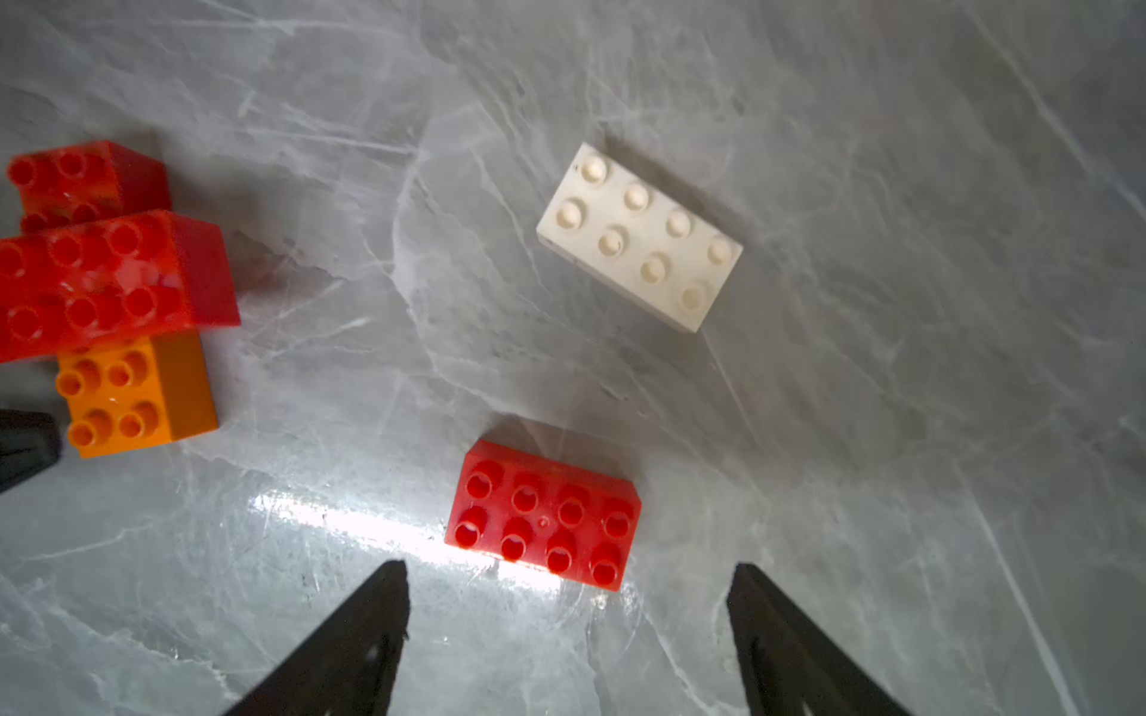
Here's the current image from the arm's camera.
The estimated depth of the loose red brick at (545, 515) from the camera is 14.0 centimetres.
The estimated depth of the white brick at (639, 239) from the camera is 13.5 centimetres.
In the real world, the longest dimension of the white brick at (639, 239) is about 6.4 centimetres.
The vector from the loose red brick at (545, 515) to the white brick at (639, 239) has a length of 9.4 centimetres.
